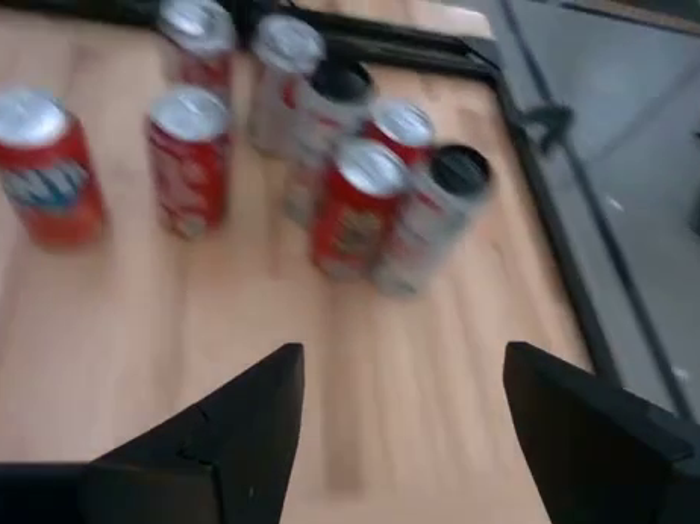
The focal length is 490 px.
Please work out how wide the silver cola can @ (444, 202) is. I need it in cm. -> 5.1
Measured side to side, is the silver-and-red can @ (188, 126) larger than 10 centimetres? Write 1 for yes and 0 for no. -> 0
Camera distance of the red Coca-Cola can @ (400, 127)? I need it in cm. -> 41.8
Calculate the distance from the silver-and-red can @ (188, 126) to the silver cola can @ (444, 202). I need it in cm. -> 19.4
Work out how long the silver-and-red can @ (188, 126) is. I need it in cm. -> 13.1
